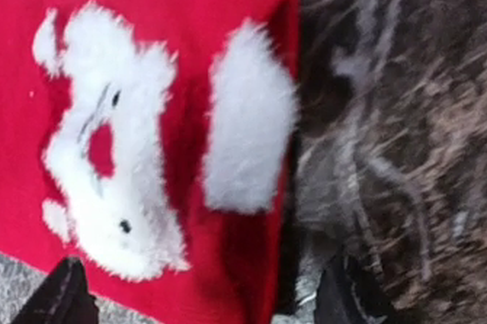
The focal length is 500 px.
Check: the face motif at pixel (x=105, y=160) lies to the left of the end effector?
Yep.
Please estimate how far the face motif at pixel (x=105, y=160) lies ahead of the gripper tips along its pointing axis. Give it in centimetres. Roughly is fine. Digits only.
3
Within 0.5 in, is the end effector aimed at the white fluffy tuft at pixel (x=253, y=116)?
Nope.
